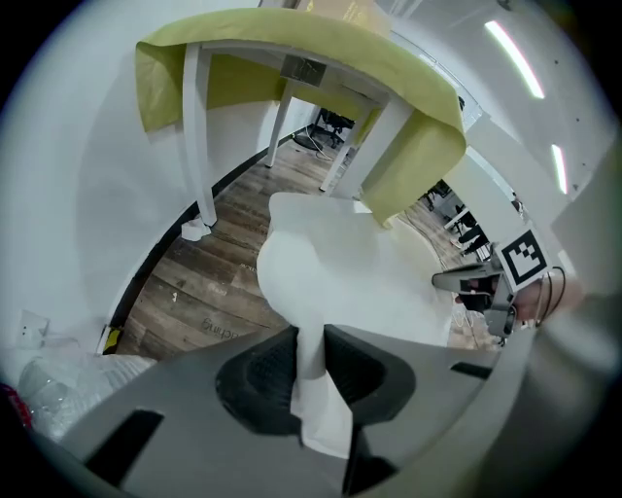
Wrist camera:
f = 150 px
Q1. Between the white-legged table seen at column 194, row 147 and the point at column 328, row 245, what's the distance (metres)?
A1. 0.525 meters

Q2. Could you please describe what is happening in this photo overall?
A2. A gripper in the foreground is pinching a piece of white, cloth-like material, while another gripper with a black-and-white square marker is visible on the right. Behind them is a white-legged table draped with a yellow-green cloth, standing on a wood-look floor beside a white wall. Bright ceiling lights and some dark furniture can be seen in the background.

Q3. What's the camera's distance to the white-legged table seen at column 194, row 147 (metres)?
A3. 0.334 meters

Q4. Check if the point at column 206, row 314 is closer to camera than the point at column 443, row 207. True or false?
A4. True

Q5. Would you say the point at column 244, row 235 sits under 1.5 meters away from the camera? True or false?
A5. True

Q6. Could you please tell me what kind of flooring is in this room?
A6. Wood-look planks

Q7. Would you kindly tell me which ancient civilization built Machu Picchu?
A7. The Inca

